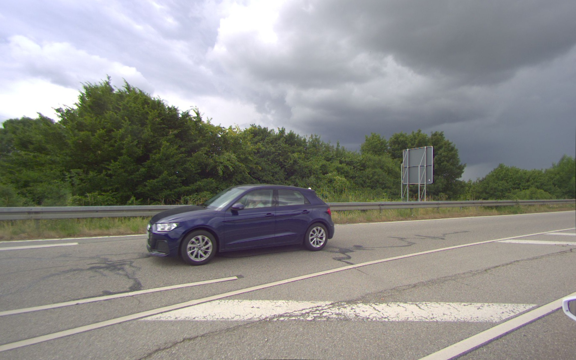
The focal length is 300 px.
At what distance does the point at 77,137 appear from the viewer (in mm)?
13056

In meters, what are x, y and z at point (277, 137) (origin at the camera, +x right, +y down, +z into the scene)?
(-1.05, -3.74, 25.69)

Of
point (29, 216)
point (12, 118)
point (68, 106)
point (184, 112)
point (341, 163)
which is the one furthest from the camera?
point (12, 118)

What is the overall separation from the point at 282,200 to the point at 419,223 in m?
7.06

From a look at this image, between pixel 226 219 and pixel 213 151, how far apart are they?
1374 cm

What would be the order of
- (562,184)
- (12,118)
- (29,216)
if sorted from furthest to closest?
(562,184) → (12,118) → (29,216)

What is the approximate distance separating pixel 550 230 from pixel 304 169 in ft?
51.2

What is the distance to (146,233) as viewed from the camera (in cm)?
786

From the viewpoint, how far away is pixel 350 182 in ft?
81.9

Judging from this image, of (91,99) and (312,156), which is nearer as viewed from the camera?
(91,99)

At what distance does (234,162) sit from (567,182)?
36686 mm

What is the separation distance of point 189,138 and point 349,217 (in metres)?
13.9

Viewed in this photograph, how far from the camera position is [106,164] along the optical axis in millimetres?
12726

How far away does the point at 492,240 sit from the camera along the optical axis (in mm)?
7993

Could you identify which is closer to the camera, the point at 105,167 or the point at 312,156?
the point at 105,167

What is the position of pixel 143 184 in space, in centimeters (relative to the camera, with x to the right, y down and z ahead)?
(-787, 14, 1582)

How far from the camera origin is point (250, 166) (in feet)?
69.9

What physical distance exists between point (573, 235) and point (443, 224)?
355 cm

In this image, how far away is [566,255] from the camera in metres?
6.38

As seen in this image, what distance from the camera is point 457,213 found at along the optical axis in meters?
14.9

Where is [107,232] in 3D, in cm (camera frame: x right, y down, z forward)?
(-483, 129, 779)

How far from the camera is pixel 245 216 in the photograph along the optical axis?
5.69 meters

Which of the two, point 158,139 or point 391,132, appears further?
point 391,132
